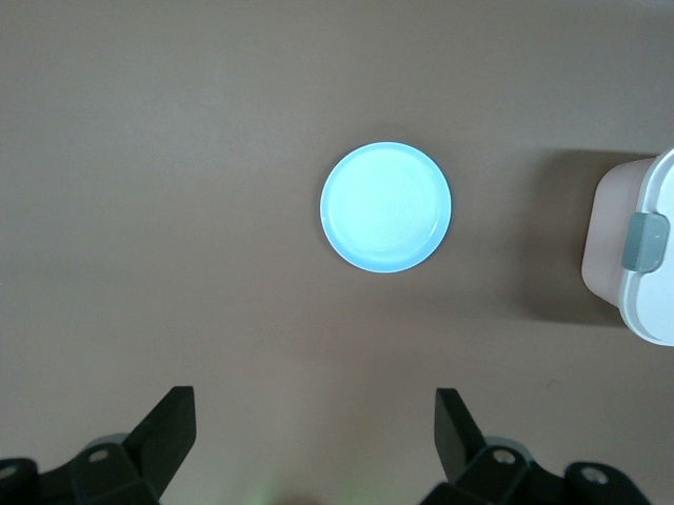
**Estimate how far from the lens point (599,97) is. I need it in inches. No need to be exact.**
22 in

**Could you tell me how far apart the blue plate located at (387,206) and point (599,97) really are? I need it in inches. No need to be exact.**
13 in

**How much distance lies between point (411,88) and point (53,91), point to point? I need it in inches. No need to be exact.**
20 in

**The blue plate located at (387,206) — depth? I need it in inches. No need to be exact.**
23 in

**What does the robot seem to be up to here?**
It may be about to pick something up or put something down, as its open gripper is over a surface with a few items on it.

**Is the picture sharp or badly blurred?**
Fairly sharp

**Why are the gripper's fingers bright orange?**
They aren't; they're black.

